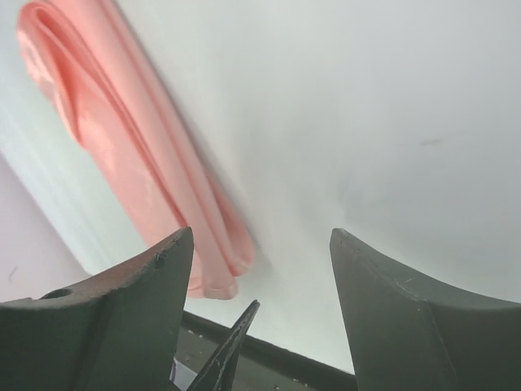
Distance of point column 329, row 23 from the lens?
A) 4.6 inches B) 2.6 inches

A

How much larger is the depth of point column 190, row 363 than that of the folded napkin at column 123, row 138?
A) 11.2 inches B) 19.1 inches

A

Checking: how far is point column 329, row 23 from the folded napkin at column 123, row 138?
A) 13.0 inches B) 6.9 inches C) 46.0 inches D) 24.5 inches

B

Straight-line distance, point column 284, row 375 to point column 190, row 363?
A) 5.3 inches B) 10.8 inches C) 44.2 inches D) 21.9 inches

B

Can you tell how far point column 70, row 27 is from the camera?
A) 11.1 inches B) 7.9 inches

B

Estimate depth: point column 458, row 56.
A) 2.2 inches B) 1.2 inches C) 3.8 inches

C

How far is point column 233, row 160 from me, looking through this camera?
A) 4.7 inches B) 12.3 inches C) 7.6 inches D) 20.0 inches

C

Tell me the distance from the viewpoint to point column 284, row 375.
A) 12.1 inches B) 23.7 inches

A

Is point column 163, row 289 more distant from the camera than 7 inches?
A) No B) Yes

A

